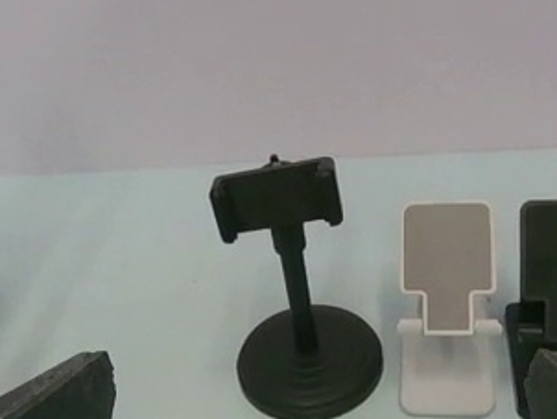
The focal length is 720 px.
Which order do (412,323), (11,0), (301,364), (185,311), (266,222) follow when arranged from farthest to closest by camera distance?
(11,0)
(185,311)
(301,364)
(412,323)
(266,222)

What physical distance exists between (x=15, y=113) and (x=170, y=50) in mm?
197

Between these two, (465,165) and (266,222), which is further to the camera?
(465,165)

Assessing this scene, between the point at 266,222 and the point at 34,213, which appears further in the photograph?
the point at 34,213

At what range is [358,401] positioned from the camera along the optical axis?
50.9 centimetres

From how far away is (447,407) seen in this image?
1.608 feet

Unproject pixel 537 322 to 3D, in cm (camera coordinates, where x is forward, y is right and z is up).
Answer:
(48.2, 17.9, -7.7)

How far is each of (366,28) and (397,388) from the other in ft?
1.197

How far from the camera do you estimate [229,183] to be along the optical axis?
424mm

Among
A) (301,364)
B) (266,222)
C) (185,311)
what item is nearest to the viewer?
(266,222)

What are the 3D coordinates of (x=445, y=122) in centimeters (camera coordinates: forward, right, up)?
(76.0, 17.6, 9.0)

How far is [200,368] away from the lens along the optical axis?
563 mm

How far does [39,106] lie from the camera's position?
31.81 inches

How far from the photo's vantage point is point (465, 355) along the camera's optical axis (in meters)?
0.526

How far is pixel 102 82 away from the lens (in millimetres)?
783

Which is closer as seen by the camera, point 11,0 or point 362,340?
point 362,340

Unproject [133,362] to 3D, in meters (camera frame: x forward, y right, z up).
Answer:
(0.579, -0.116, -0.124)

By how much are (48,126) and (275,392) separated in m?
0.454

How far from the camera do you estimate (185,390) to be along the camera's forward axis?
54.6 cm

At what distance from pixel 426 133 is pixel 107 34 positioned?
13.43 inches

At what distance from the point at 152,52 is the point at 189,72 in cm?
4.1

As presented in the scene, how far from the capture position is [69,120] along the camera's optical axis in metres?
0.814

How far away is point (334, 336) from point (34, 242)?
350 mm
